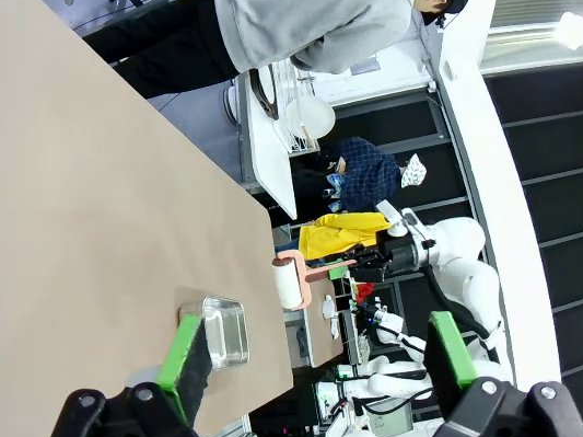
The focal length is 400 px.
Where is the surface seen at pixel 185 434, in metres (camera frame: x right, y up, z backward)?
(-0.028, -0.056, -0.092)

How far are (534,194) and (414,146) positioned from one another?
180.3 cm

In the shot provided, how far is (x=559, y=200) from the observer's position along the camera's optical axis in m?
4.143

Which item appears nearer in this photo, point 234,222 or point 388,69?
point 234,222

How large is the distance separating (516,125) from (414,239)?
4.836m

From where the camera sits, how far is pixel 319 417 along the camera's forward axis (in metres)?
1.950

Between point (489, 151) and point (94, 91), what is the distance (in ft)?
16.120

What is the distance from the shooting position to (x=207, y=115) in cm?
324.2

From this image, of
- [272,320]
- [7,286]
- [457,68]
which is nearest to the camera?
[7,286]

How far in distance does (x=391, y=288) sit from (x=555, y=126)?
10.181 feet

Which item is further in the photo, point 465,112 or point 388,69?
point 388,69

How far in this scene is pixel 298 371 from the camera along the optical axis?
2.079m

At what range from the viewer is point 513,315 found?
156.99 inches

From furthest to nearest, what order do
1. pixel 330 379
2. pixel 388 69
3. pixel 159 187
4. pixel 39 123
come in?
pixel 388 69 > pixel 330 379 > pixel 159 187 > pixel 39 123

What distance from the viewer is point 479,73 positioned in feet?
15.805

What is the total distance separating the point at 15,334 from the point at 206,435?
16.39 inches

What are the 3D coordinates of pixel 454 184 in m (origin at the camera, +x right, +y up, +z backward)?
(2.152, 0.446, -4.952)

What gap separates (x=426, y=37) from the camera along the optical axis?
505.8 centimetres

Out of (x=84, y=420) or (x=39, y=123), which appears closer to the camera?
(x=84, y=420)

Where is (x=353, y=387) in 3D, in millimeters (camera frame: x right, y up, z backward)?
(337, -935, -2053)

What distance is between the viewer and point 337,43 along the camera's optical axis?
1.127 meters

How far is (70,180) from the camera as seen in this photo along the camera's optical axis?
44.6cm

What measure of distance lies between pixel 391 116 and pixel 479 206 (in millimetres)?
1909
